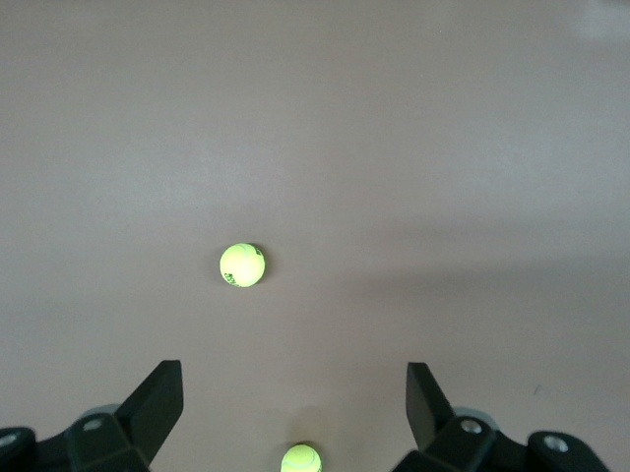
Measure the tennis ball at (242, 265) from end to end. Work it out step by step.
Actual span ≈ 6.8 cm
Edge pixels: (220, 265), (264, 265)
Apparent span = 264 - 220 = 44 px
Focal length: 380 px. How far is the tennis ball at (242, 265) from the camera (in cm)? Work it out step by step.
Distance from the camera = focal length × actual span / apparent span = 380 × 6.8 / 44 = 58.7 cm
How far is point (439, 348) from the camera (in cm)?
64.7
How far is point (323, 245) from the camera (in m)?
0.628
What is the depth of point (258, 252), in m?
0.598
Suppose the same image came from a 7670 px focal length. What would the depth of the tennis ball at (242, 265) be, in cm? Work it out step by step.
Distance from the camera = focal length × actual span / apparent span = 7670 × 6.8 / 44 = 1185.4 cm
